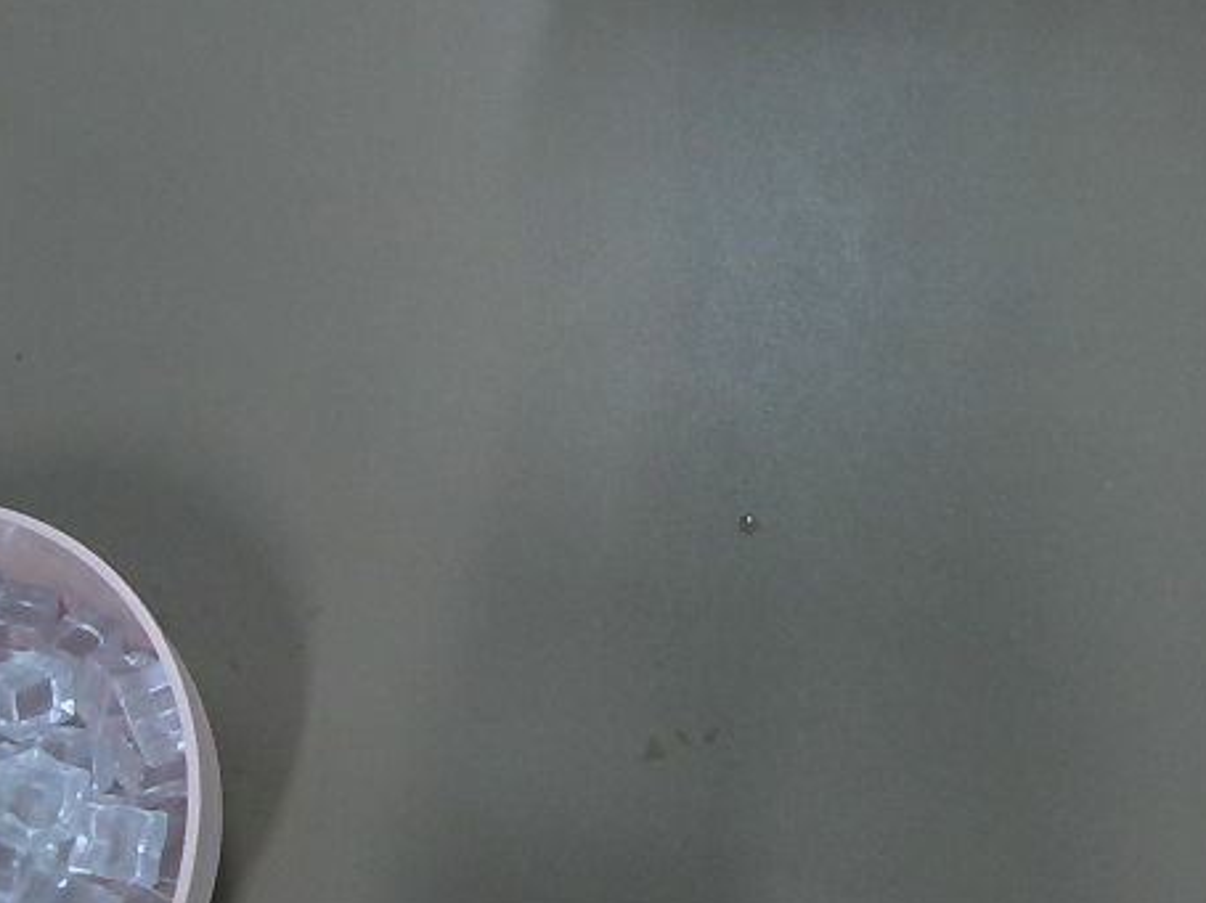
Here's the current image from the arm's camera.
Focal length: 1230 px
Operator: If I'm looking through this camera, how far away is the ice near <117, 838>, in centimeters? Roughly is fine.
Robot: I'd estimate 38 cm.
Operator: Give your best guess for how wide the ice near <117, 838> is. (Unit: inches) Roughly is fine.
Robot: It's about 1 in across.
